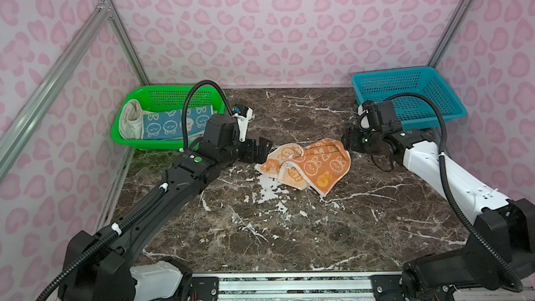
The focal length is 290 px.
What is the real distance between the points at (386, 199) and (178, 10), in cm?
94.1
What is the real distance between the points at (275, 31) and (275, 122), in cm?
34.2
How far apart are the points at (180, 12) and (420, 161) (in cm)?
87.4
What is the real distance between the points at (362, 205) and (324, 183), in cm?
13.4
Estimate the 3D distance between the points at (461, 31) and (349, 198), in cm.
71.4
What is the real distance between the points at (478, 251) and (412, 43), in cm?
85.0
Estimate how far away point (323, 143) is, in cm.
102.1
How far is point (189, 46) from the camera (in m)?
1.112
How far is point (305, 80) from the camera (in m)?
1.246
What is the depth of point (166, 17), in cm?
101.2
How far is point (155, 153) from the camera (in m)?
1.027
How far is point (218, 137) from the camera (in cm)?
60.6
